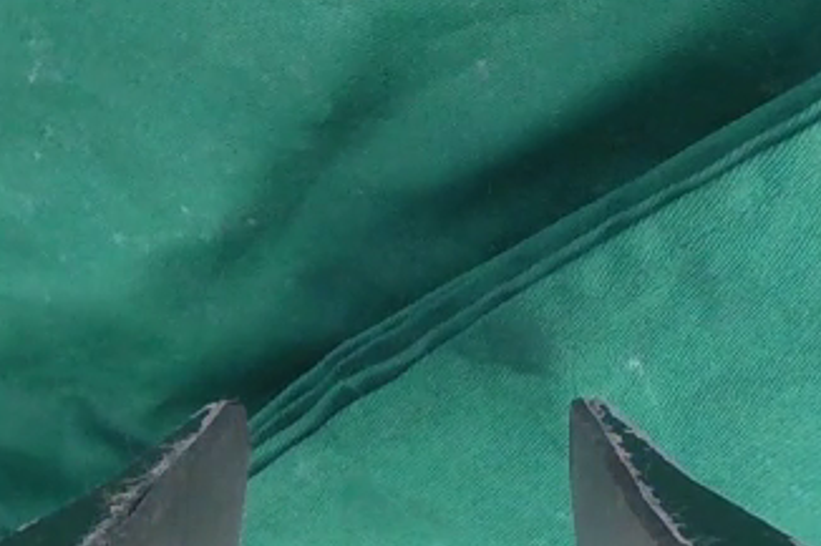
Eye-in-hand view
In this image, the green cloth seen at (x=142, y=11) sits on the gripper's left.
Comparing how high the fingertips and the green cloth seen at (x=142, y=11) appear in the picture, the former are lower.
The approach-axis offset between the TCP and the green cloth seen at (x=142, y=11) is 69 millimeters.
